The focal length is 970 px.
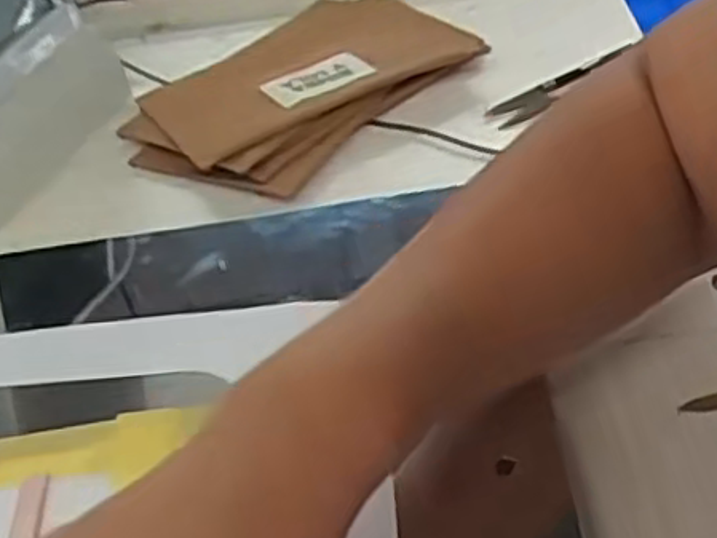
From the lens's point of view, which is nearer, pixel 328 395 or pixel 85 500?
pixel 328 395

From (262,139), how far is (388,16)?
0.158 meters

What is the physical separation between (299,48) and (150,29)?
0.419 feet

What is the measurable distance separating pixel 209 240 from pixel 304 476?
0.237 metres

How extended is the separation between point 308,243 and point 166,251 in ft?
0.229

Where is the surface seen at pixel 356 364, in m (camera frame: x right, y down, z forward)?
(0.000, 0.027, 0.274)

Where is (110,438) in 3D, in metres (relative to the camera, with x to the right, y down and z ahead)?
(-0.097, 0.067, 0.386)

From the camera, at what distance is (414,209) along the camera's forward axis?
465mm

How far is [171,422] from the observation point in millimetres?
386

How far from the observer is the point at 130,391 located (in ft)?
1.327

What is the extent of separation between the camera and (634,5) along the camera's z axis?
730 millimetres

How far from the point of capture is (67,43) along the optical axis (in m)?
0.593

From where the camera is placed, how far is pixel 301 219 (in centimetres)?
47.0

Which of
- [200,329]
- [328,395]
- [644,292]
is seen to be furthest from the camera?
[200,329]

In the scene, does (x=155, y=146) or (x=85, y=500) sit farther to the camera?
(x=155, y=146)

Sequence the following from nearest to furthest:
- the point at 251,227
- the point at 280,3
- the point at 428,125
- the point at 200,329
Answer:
the point at 200,329 < the point at 251,227 < the point at 428,125 < the point at 280,3

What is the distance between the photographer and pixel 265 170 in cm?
52.3

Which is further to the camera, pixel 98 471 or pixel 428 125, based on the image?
pixel 428 125

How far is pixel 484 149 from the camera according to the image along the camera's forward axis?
53.1cm

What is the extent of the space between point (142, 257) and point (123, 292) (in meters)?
0.023

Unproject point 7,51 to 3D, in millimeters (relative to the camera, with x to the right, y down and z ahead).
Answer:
(-194, -120, 568)

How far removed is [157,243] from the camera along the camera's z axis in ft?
1.567

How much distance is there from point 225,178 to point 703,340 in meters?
0.262
